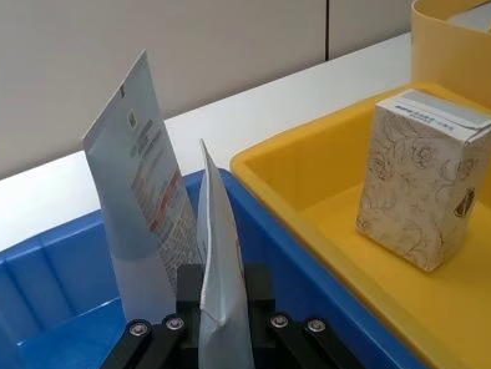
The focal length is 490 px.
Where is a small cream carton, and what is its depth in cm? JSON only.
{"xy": [431, 148], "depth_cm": 27.2}
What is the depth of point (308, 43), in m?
0.563
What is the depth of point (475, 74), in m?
0.330
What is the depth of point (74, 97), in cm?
46.1
